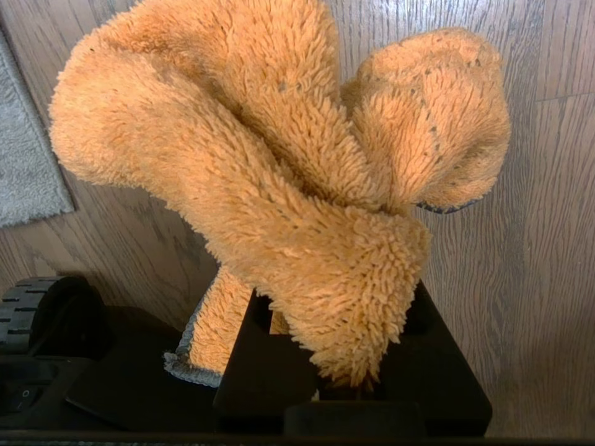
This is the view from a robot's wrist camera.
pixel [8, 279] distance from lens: 52.2 centimetres
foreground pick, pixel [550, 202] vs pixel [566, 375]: Pixel [550, 202]
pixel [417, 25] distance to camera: 37.9 centimetres
